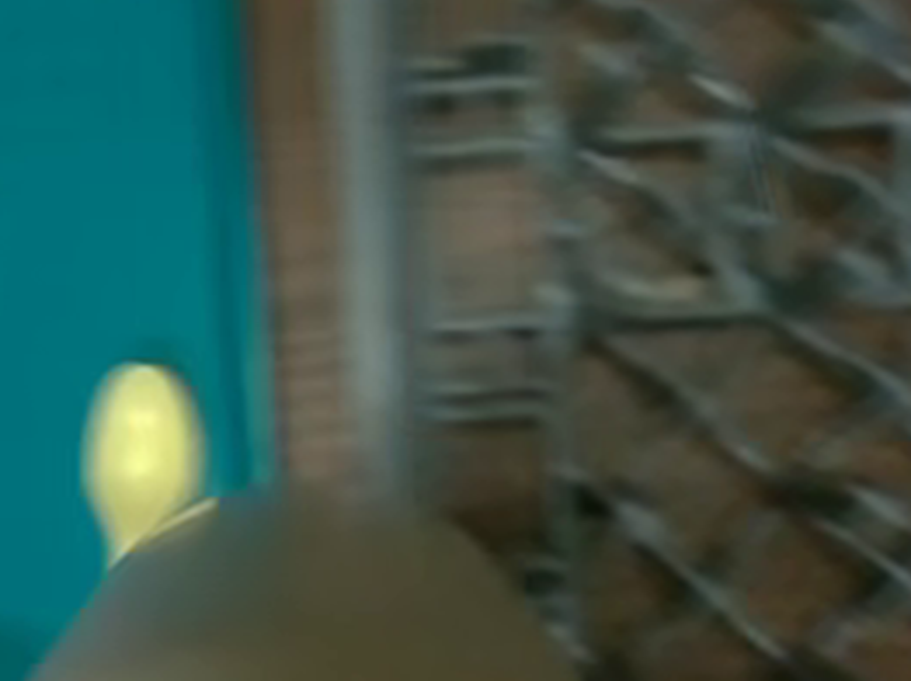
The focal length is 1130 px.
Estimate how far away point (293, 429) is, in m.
0.357
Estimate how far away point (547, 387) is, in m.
0.338
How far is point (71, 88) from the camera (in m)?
0.371
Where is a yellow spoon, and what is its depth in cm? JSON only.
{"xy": [144, 422], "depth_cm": 35.1}
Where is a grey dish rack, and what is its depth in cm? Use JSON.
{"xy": [877, 85], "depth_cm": 32.2}
